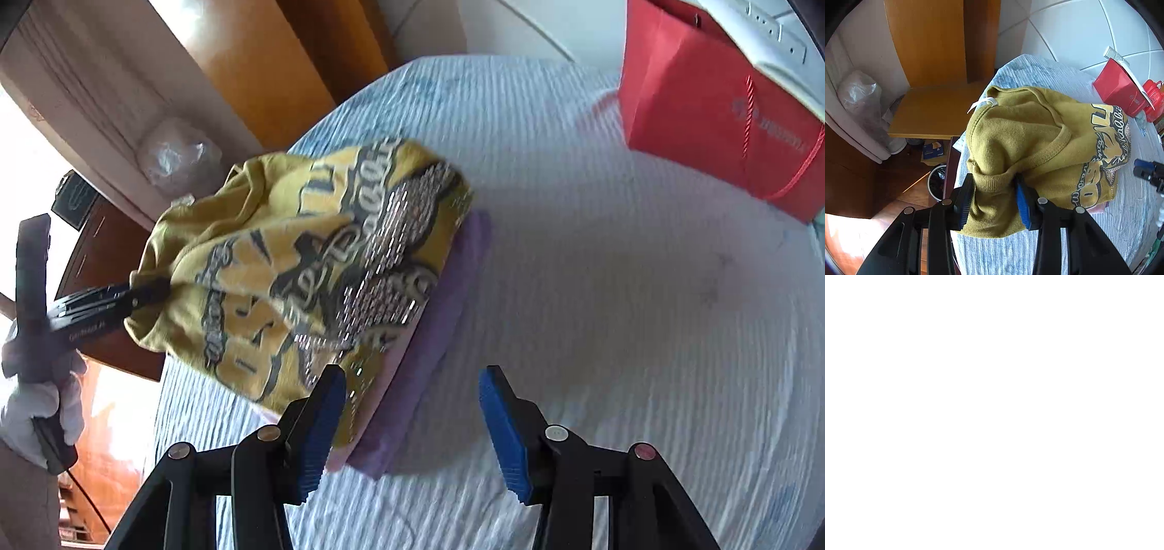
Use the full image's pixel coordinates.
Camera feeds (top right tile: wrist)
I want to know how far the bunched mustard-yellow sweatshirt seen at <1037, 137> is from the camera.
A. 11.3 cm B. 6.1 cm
A. 11.3 cm
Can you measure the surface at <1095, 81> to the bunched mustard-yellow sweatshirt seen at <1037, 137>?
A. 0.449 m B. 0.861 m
A. 0.449 m
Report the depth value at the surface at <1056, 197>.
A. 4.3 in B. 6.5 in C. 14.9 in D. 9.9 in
A. 4.3 in
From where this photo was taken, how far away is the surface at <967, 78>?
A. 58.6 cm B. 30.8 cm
A. 58.6 cm
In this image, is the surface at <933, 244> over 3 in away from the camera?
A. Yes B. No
B. No
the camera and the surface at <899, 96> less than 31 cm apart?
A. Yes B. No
B. No
